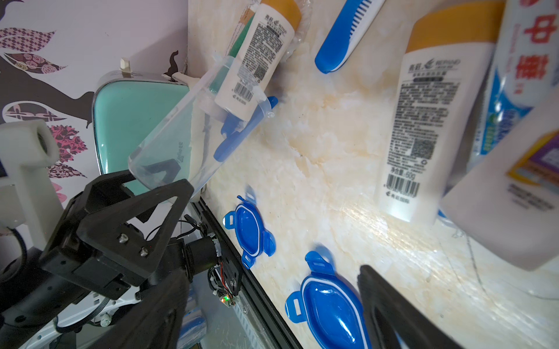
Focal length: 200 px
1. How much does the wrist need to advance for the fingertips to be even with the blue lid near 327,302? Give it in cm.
~7.2 centimetres
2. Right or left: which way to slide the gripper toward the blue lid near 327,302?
right
